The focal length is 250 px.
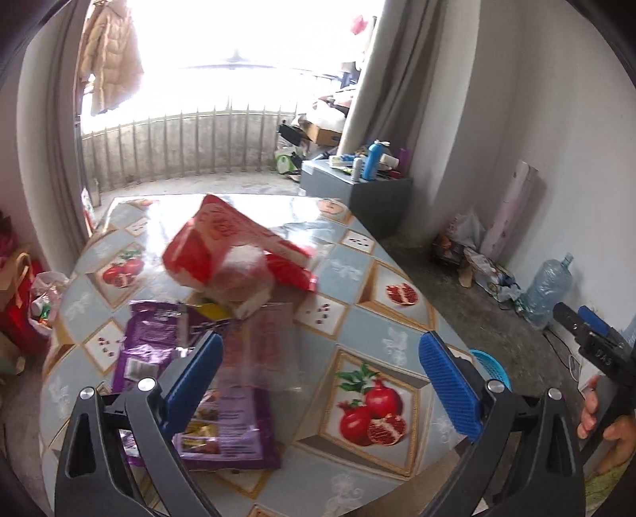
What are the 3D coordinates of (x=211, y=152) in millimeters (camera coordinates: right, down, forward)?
(-949, -1034, 1863)

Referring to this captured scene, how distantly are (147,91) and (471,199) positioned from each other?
103.82 inches

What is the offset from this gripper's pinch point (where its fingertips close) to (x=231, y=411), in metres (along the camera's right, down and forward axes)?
(-0.080, 0.097, 0.059)

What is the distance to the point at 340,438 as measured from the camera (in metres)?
0.195

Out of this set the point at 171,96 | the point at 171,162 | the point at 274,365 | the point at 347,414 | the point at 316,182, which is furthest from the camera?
the point at 171,162

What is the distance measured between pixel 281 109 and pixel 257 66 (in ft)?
1.592

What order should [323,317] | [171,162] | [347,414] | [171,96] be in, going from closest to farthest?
[347,414] < [323,317] < [171,96] < [171,162]

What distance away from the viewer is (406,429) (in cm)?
20.5

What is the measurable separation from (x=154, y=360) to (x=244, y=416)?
116mm

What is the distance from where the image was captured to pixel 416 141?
50.79 inches

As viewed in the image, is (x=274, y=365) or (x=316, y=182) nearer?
(x=274, y=365)

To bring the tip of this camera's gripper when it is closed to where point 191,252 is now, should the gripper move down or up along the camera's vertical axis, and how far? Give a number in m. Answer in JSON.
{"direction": "up", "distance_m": 0.052}

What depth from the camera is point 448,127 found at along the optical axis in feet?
3.427

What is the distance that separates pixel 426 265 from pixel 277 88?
1895 millimetres

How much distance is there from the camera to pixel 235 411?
19.1 cm

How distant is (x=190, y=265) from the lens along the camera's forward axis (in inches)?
9.48

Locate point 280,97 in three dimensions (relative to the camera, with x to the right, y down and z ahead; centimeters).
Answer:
(-33.8, -152.5, 177.6)

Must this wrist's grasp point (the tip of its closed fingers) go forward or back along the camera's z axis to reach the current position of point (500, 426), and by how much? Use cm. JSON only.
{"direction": "back", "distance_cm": 8.8}

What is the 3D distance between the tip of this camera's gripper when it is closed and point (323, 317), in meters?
0.187

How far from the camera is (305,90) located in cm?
179.9

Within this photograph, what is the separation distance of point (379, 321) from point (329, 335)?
0.076m

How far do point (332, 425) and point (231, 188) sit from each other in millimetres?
1856

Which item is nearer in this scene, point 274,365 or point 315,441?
point 315,441

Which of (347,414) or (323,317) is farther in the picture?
(323,317)

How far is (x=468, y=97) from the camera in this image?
2.869 feet

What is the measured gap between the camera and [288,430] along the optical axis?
196 mm

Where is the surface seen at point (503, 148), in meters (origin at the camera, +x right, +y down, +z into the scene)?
(1.299, -0.841, 1.184)
